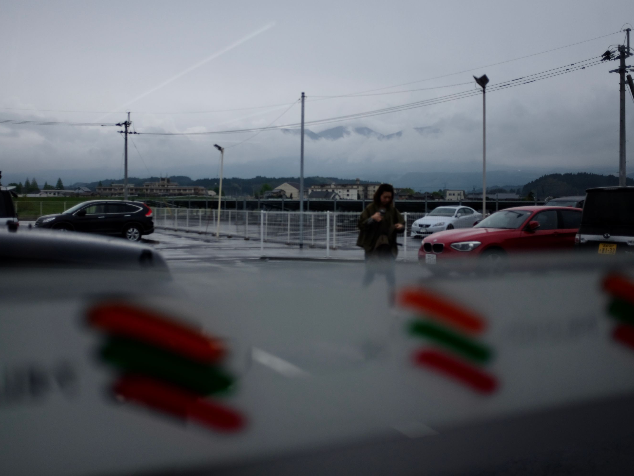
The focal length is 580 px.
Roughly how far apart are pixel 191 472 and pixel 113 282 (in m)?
0.92

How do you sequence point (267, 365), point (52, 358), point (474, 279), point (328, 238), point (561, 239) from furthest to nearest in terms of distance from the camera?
point (328, 238), point (561, 239), point (474, 279), point (267, 365), point (52, 358)

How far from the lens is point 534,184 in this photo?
39384 millimetres

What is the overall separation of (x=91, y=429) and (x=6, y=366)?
404 millimetres

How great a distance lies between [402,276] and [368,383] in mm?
594

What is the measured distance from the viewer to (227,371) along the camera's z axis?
2.41 m

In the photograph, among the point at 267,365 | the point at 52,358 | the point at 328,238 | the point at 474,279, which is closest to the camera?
the point at 52,358

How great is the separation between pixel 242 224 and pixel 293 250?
7.19 m

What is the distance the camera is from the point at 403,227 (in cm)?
676

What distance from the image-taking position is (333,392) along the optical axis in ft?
9.31

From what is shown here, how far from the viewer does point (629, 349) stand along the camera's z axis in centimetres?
402

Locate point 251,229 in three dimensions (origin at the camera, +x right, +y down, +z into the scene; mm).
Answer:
(-2934, -365, 25662)

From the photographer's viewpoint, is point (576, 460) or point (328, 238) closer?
point (576, 460)

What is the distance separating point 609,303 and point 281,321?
8.26ft

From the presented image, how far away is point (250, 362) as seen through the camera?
2511 millimetres

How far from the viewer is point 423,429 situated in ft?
11.4

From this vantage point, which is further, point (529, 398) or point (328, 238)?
point (328, 238)

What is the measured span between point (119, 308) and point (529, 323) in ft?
7.94

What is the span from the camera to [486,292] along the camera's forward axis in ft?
10.6

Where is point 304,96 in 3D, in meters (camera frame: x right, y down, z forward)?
(-0.56, -6.32, 25.89)

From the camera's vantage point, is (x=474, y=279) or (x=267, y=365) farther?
(x=474, y=279)

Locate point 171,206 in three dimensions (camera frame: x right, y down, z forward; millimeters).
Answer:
(-10469, -2235, 41471)

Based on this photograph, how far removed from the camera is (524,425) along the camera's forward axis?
3686 mm
